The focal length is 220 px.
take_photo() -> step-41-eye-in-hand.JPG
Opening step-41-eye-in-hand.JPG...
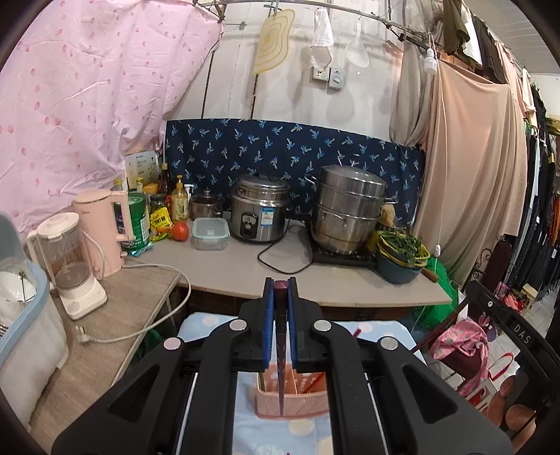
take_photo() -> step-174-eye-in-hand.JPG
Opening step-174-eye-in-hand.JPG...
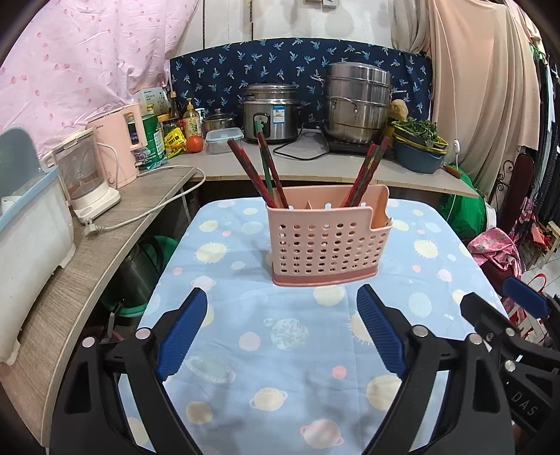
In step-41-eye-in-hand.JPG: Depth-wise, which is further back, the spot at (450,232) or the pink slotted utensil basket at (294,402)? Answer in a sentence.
Out of the spot at (450,232) and the pink slotted utensil basket at (294,402), the one further from the camera is the spot at (450,232).

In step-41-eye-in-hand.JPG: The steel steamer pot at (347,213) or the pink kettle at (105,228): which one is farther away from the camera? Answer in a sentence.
Out of the steel steamer pot at (347,213) and the pink kettle at (105,228), the one further from the camera is the steel steamer pot.

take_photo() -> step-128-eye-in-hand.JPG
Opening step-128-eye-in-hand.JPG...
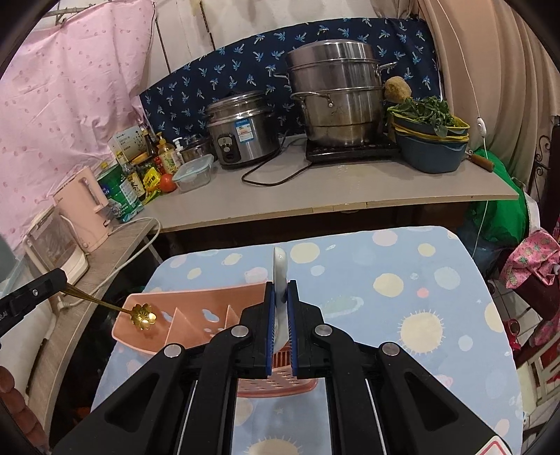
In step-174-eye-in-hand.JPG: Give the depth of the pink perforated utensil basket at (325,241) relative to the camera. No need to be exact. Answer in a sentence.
Along the camera's viewing axis, the pink perforated utensil basket at (325,241) is 297 mm out.

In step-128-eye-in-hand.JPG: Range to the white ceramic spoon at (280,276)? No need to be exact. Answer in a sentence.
From the lens, the white ceramic spoon at (280,276) is about 112 mm away.

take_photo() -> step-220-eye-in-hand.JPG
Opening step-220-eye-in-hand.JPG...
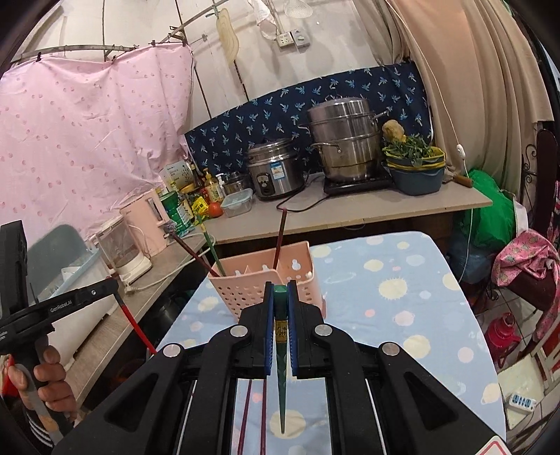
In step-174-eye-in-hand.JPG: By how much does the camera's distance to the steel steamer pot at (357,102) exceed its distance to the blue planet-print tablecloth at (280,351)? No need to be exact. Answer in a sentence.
Seen from the camera, the steel steamer pot at (357,102) lies further off than the blue planet-print tablecloth at (280,351) by about 389 mm.

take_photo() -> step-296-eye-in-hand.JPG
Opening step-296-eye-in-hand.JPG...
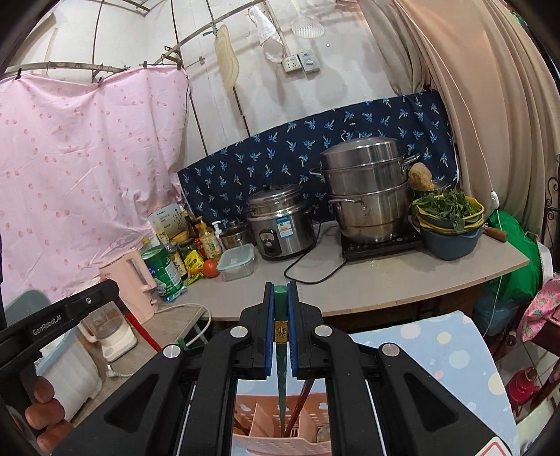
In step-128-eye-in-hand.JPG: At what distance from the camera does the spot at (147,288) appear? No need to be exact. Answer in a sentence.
From where the picture was taken, the spot at (147,288) is about 427 mm away.

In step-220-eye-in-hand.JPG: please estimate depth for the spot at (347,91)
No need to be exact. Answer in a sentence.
The range from the camera to the spot at (347,91) is 899 mm.

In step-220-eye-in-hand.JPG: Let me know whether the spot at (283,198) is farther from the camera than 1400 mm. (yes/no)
No.

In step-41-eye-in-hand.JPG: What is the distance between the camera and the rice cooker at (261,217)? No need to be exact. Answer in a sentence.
The camera is separated from the rice cooker at (261,217) by 848 mm.

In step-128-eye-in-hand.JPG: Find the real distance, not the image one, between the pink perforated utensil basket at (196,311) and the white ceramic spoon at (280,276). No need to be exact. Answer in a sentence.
The white ceramic spoon at (280,276) lies at a distance from the pink perforated utensil basket at (196,311) of about 134 mm.

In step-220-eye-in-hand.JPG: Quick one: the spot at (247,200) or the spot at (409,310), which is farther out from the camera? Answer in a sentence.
For the spot at (409,310) versus the spot at (247,200), the deeper object is the spot at (247,200).

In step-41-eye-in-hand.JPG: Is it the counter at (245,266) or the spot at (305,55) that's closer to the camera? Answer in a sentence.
From the camera's viewpoint, the closer of the counter at (245,266) and the spot at (305,55) is the counter at (245,266).

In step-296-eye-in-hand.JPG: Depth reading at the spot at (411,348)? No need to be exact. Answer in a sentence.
The distance between the lens and the spot at (411,348) is 347 mm.

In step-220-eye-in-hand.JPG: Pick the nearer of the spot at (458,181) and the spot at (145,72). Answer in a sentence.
From the camera's viewpoint, the closer of the spot at (458,181) and the spot at (145,72) is the spot at (458,181).

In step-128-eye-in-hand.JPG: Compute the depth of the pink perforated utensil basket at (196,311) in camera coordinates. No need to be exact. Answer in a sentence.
The pink perforated utensil basket at (196,311) has a depth from the camera of 199 mm.

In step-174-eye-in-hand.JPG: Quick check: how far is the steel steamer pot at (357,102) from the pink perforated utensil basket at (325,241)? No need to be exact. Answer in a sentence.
The vector from the steel steamer pot at (357,102) to the pink perforated utensil basket at (325,241) has a length of 621 mm.

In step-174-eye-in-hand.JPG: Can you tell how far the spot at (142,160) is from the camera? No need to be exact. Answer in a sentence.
Measured from the camera, the spot at (142,160) is 663 mm away.

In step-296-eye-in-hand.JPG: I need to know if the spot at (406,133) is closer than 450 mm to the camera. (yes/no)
No.

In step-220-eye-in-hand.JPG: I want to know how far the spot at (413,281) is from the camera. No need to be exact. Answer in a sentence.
Relative to the camera, the spot at (413,281) sits at a depth of 385 mm.

